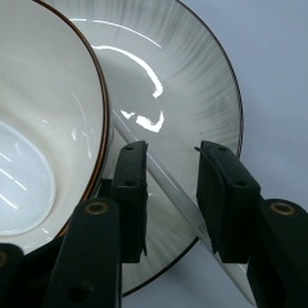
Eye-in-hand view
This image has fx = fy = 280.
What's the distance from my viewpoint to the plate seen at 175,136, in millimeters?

Close to 146 millimeters.

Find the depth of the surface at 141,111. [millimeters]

The surface at 141,111 sits about 152 millimeters away.

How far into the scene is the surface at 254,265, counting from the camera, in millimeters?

Roughly 72 millimeters.

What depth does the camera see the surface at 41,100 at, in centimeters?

It's roughly 13.3 centimeters from the lens.

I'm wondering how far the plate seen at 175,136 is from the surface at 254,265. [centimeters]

Just about 8.4 centimeters.

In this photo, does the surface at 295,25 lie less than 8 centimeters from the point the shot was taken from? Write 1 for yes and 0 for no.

0

